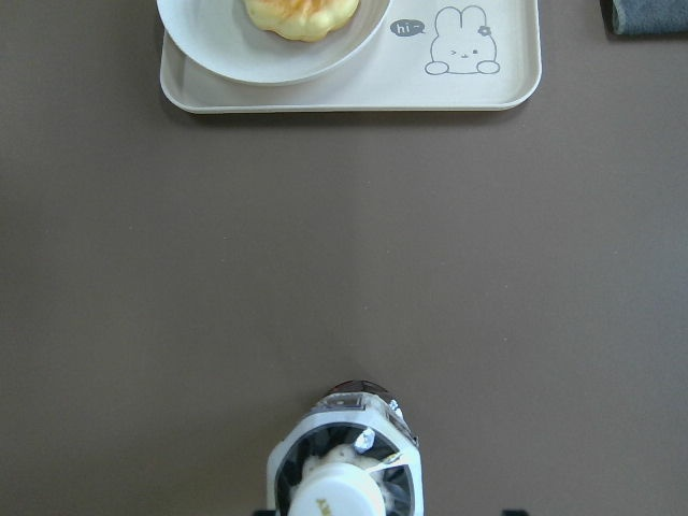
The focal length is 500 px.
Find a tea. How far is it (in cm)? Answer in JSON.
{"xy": [341, 483], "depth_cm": 15.5}
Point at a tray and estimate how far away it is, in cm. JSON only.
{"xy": [355, 95], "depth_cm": 40.5}
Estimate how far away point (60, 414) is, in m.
0.37
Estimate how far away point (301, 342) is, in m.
0.37
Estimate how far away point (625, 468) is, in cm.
33.9
